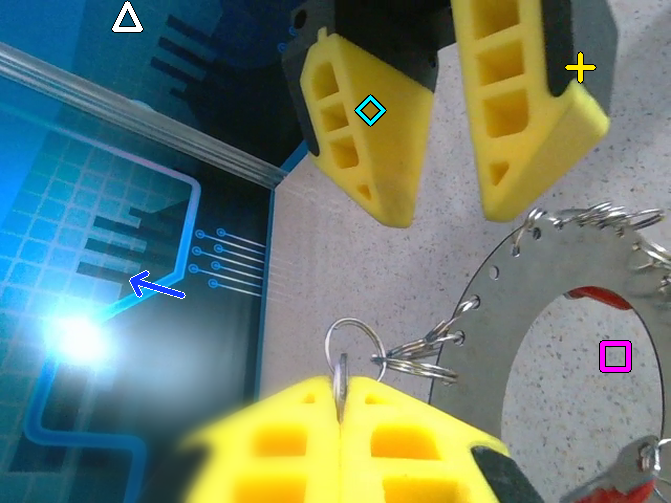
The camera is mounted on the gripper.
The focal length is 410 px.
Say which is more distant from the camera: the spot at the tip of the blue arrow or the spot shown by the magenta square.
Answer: spot at the tip of the blue arrow
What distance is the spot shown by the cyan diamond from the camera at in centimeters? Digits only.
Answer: 13.1
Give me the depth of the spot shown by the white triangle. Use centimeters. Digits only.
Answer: 61.7
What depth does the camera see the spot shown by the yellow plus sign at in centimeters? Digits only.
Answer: 8.8
